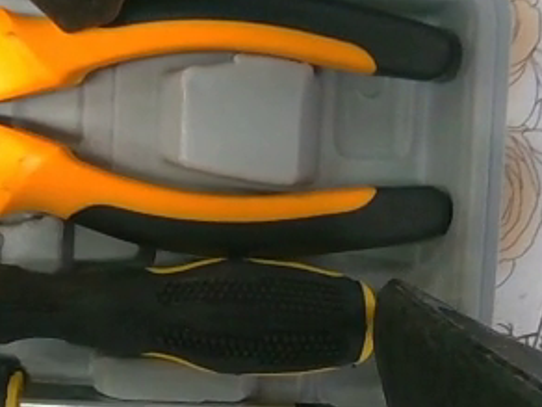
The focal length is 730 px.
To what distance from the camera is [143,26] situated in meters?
0.15

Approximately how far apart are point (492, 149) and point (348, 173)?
3.1 centimetres

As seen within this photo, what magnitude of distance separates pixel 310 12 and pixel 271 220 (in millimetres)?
44

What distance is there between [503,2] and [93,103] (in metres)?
0.09

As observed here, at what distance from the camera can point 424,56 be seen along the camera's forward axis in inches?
6.30

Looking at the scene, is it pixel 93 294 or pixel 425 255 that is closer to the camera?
pixel 93 294

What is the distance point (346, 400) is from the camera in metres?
0.18

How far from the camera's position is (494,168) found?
0.17m

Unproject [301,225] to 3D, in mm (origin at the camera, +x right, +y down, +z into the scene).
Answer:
(6, 5, 158)

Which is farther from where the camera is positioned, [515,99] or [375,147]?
[515,99]

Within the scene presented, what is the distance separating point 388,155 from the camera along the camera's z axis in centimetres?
16.8

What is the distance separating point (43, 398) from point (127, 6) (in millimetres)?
88

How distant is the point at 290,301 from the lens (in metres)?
0.15

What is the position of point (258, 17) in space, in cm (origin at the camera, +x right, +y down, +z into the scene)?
(-0.3, -3.9, 15.3)

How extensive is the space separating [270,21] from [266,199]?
0.123 feet

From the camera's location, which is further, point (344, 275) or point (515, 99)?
point (515, 99)

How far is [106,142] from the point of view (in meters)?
0.16

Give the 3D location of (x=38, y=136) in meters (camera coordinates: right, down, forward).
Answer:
(-0.050, -0.014, 0.151)

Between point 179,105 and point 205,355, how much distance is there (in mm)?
54

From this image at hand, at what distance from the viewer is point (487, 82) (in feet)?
0.54

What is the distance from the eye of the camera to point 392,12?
0.17 metres
